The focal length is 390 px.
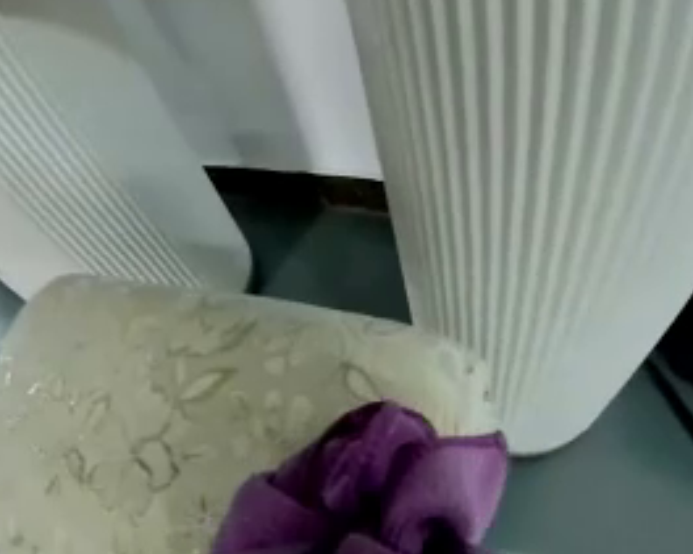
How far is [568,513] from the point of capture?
40.9 centimetres

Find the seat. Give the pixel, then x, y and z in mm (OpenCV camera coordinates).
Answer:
(148, 434), at (-92, 69, 161)

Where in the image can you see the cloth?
(376, 531)

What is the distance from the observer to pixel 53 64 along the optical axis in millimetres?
408

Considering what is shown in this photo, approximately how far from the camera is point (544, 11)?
136 millimetres

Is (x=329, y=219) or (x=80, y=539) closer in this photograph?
(x=80, y=539)

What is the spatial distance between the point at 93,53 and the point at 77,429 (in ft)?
1.668

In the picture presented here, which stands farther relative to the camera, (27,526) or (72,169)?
(72,169)

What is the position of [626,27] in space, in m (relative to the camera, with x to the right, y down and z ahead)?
(0.101, -0.098, 0.121)

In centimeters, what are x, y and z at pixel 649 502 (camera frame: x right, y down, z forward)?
(40.4, 28.3, 38.4)

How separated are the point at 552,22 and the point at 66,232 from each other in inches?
22.92

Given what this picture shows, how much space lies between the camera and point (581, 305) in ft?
0.768

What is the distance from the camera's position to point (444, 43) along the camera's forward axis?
0.166 m

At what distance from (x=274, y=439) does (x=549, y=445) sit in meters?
0.434

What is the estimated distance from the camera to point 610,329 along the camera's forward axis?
245 millimetres

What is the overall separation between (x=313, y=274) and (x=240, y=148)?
0.368 m

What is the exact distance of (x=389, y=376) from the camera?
156mm

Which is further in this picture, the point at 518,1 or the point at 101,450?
the point at 101,450

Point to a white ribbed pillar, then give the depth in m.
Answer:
(591, 32), 0.131 m

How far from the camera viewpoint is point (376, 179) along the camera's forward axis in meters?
0.827
